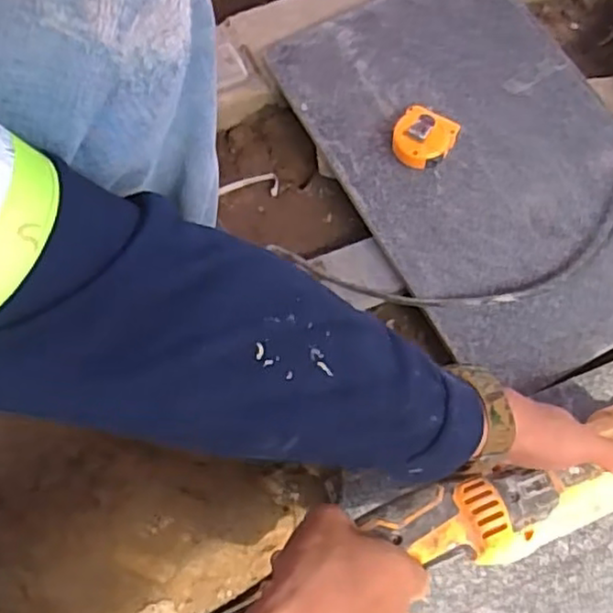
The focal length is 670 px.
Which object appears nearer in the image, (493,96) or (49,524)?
(49,524)

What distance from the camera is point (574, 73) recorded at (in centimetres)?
71.2

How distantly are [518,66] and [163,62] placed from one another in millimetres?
561

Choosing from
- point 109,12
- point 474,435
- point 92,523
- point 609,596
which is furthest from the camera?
point 92,523

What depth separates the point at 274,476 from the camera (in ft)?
1.924

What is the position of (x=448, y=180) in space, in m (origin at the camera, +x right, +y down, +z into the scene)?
(0.146, -0.129, 0.678)

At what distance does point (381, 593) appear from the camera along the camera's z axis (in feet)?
1.204

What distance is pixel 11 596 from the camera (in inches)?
23.10

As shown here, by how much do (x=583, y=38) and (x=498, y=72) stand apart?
20.4 cm

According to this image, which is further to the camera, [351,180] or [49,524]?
[351,180]

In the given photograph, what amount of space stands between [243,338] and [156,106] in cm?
9.9

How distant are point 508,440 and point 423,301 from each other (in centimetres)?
23.5

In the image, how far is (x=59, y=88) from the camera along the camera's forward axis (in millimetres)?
245

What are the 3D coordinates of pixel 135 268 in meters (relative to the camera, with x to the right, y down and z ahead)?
(-0.058, -0.013, 0.232)

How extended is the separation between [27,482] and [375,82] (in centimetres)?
52.8

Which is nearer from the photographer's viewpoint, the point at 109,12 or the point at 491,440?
the point at 109,12

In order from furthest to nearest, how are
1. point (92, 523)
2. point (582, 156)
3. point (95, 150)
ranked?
point (582, 156) → point (92, 523) → point (95, 150)

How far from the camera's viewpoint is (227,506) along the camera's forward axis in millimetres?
588

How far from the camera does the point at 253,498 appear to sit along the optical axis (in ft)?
1.918

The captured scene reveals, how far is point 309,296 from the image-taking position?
0.982 feet

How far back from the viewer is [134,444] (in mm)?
632

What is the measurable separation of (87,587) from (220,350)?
1.349ft

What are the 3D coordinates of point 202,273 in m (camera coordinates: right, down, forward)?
(-0.040, -0.013, 0.260)
